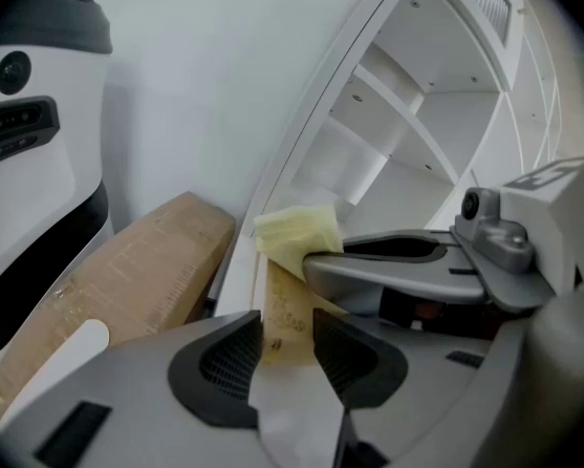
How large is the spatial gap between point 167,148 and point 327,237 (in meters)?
0.497

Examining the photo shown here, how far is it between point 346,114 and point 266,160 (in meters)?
0.215

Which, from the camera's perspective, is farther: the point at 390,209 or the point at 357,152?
the point at 357,152

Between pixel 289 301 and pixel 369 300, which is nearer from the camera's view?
pixel 369 300

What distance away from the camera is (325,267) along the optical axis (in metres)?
0.094

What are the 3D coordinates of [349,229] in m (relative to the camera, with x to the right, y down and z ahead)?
(0.169, -0.014, 0.452)

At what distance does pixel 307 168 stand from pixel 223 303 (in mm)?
393

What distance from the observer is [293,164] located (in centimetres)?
17.5

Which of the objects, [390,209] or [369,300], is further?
[390,209]

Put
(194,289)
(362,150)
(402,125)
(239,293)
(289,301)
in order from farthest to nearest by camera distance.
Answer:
1. (362,150)
2. (194,289)
3. (402,125)
4. (239,293)
5. (289,301)

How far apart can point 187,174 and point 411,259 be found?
505mm

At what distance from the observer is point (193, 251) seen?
251 mm

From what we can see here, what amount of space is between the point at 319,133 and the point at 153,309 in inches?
19.17

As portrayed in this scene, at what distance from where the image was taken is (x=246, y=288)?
0.159m

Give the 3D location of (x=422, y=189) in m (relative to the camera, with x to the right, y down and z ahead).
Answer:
(0.268, -0.092, 0.272)

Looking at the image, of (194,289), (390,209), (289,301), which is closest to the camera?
(289,301)

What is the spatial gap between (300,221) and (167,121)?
0.483 metres

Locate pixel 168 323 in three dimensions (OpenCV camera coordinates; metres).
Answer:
(-0.154, 0.114, 0.149)

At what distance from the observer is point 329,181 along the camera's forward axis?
17.55 inches

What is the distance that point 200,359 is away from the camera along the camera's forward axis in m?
0.040

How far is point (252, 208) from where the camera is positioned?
0.660ft

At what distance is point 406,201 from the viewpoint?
0.303m

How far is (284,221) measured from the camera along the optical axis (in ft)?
0.376
